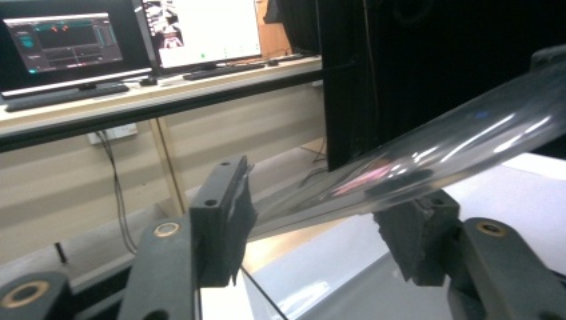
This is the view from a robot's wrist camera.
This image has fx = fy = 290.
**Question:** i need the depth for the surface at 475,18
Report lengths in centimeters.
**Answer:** approx. 104.1 cm

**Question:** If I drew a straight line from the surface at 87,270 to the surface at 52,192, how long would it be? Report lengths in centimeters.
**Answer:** approx. 46.4 cm

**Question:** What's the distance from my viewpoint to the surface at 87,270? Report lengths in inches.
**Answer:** approx. 52.2 in

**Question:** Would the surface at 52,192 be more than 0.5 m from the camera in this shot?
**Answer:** yes

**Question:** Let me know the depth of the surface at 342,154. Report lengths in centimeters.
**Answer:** approx. 148.5 cm

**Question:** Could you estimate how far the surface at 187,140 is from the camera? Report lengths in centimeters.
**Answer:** approx. 135.8 cm

